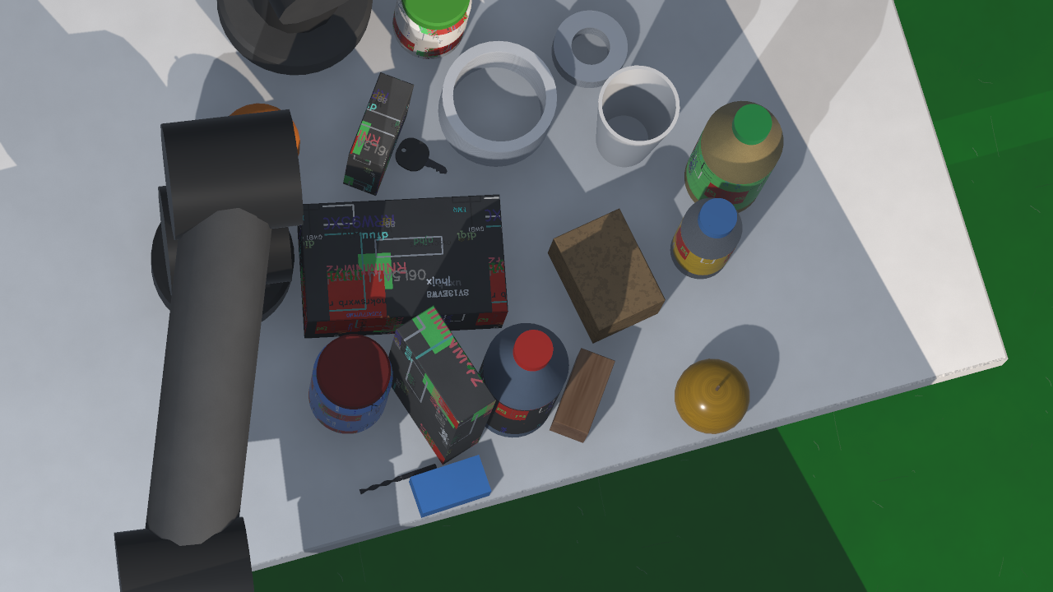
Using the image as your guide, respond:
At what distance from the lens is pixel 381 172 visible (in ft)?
11.293

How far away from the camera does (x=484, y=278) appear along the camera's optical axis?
3446 millimetres

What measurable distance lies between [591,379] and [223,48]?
0.411 metres

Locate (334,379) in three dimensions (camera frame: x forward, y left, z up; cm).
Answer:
(337.2, 15.0, -6.5)

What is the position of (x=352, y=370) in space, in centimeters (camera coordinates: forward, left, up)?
(337.5, 13.6, -5.8)

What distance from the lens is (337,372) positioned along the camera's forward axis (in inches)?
132.83

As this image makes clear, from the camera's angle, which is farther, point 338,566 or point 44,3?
point 338,566

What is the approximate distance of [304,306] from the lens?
135.95 inches

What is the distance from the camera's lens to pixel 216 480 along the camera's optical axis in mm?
3141

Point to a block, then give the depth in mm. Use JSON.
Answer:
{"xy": [450, 486], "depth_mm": 3450}

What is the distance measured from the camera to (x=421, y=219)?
3.452 metres

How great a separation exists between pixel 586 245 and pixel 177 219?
443 mm

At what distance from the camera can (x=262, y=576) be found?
13.329ft

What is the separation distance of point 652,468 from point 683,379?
0.661 m

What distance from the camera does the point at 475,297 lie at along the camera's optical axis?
344.2cm

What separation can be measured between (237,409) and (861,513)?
3.673 feet

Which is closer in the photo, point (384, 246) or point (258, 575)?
point (384, 246)

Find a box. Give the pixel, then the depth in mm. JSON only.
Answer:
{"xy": [439, 385], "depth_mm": 3308}
